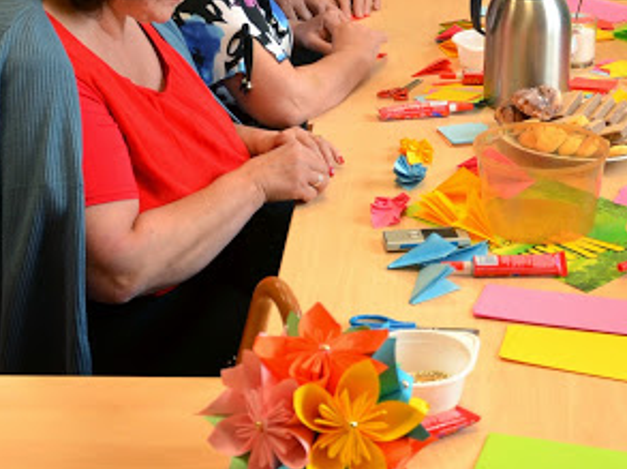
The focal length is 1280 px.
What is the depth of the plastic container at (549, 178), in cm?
170.5
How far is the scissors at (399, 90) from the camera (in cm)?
231.6
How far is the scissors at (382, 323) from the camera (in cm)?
148.6
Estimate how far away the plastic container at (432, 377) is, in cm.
137.5
